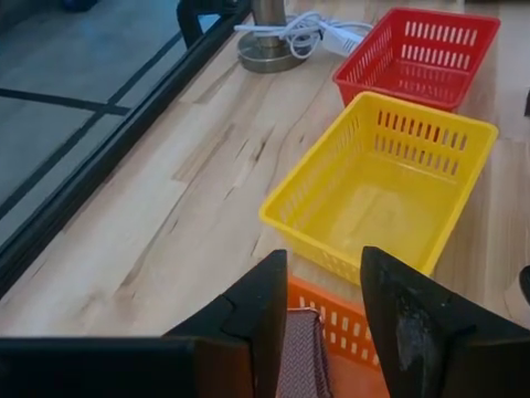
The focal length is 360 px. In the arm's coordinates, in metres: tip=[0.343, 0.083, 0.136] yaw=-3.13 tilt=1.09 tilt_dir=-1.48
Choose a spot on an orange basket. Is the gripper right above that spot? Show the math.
Orange basket: at (354, 370)
Where the gripper would land: (347, 393)
Gap right in the picture ≈ 0.006 m
Gap up in the picture ≈ 0.012 m
Picture right, in the arm's axes = (cos(yaw), sin(yaw)) = (cos(-3.13), sin(-3.13)) = (-1.000, -0.012)
Picture up, in the arm's axes = (-sin(yaw), cos(yaw)) = (0.012, -1.000)
Move = gap right × picture right + gap up × picture up = 0.006 × (-1.000, -0.012) + 0.012 × (0.012, -1.000) = (-0.006, -0.012) m
Target = tip + move = (0.343, 0.083) + (-0.006, -0.012) = (0.337, 0.071) m
Length of the move = √((-0.006)² + (-0.012)²) = 0.013 m
Lined up (within 0.02 m)? 0.013 < 0.02, so yes
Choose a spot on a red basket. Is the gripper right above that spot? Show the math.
Red basket: at (414, 62)
Where the gripper would land: (347, 393)
Gap right in the picture ≈ 0.112 m
Gap up in the picture ≈ 0.340 m
Picture right, in the arm's axes = (cos(yaw), sin(yaw)) = (cos(-3.13), sin(-3.13)) = (-1.000, -0.012)
Picture up, in the arm's axes = (-sin(yaw), cos(yaw)) = (0.012, -1.000)
Move = gap right × picture right + gap up × picture up = 0.112 × (-1.000, -0.012) + 0.340 × (0.012, -1.000) = (-0.108, -0.341) m
Target = tip + move = (0.343, 0.083) + (-0.108, -0.341) = (0.235, -0.258) m
Length of the move = √((-0.108)² + (-0.341)²) = 0.358 m
Lined up (within 0.02 m)? 0.358 ≥ 0.02, so no
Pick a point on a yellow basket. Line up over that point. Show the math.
Yellow basket: at (374, 189)
Where the gripper would land: (347, 393)
Gap right in the picture ≈ 0.039 m
Gap up in the picture ≈ 0.157 m
Picture right, in the arm's axes = (cos(yaw), sin(yaw)) = (cos(-3.13), sin(-3.13)) = (-1.000, -0.012)
Picture up, in the arm's axes = (-sin(yaw), cos(yaw)) = (0.012, -1.000)
Move = gap right × picture right + gap up × picture up = 0.039 × (-1.000, -0.012) + 0.157 × (0.012, -1.000) = (-0.037, -0.157) m
Target = tip + move = (0.343, 0.083) + (-0.037, -0.157) = (0.306, -0.074) m
Length of the move = √((-0.037)² + (-0.157)²) = 0.161 m
Lined up already (within 0.02 m)? 0.161 ≥ 0.02, so no
